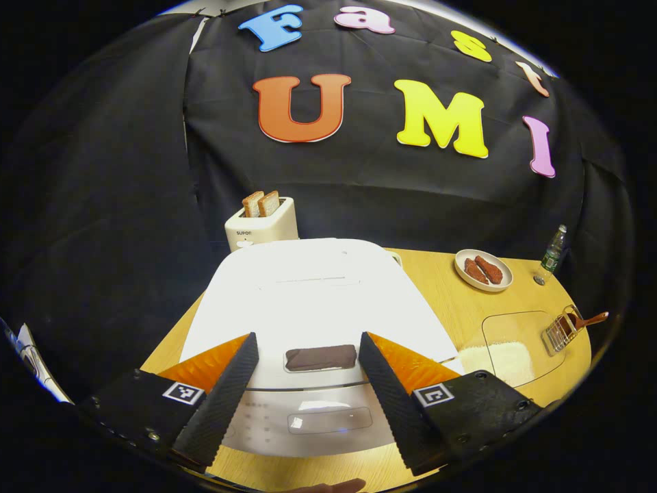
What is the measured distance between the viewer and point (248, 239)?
436mm

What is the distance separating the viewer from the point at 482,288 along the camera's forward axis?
46.5 cm

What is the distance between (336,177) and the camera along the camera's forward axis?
68.5cm

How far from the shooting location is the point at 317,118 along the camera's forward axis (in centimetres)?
58.9

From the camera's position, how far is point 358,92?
53.1cm

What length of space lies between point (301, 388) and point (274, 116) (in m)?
0.77

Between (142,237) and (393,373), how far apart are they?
0.75m

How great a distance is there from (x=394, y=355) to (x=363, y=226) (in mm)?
669

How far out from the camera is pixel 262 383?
12.3 centimetres

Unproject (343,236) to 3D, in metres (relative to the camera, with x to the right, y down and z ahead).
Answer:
(0.056, -0.041, 0.790)

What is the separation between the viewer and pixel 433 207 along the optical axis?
69.4 centimetres

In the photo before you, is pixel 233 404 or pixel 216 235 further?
pixel 216 235

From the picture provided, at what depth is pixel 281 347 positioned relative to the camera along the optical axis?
162 millimetres

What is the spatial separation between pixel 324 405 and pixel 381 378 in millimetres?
48

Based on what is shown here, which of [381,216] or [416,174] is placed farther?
[381,216]

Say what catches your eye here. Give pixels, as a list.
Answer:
- wire chopstick holder [558,331]
- white rice cooker [319,300]
- wooden spoon [583,323]

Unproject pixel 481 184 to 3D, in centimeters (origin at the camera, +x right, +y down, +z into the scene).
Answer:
(55.7, -25.6, 62.0)

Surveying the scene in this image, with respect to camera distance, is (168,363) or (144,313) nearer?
(168,363)
